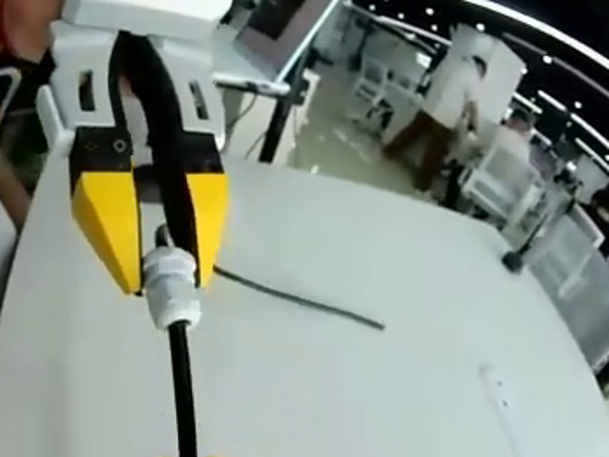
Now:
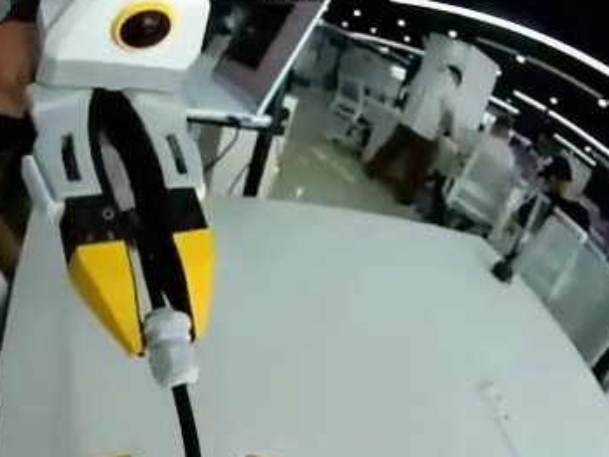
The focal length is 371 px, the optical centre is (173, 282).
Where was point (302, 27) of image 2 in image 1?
[326, 0]
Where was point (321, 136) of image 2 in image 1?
[342, 116]
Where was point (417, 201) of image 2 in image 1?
[433, 188]
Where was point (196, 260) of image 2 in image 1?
[208, 203]
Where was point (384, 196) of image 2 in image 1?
[401, 180]
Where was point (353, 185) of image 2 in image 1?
[370, 166]
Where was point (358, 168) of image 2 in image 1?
[376, 149]
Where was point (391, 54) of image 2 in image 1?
[417, 42]
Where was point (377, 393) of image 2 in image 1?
[380, 367]
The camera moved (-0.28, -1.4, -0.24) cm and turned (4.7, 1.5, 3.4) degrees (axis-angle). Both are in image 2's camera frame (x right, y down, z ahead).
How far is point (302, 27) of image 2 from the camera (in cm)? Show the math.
Same point in image 1: (326, 0)
Lens distortion: too large to triangulate
Depth by eye ~ 46.1 cm
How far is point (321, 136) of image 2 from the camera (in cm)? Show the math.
Same point in image 1: (342, 116)
Lens distortion: too large to triangulate
Depth by eye ~ 422.2 cm
